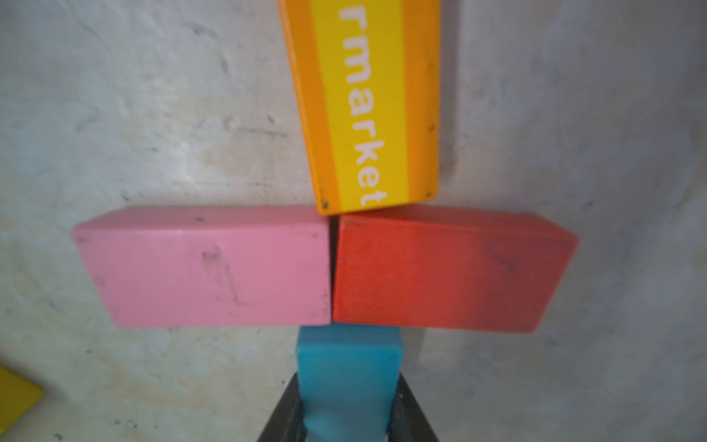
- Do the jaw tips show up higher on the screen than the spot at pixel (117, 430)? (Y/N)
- Y
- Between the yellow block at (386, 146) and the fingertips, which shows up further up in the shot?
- the yellow block at (386, 146)
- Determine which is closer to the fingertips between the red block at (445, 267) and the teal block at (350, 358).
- the teal block
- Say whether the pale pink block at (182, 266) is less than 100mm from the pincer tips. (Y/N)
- Y
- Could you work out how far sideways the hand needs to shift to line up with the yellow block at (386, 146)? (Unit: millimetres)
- 8mm right
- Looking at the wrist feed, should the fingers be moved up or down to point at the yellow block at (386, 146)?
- up
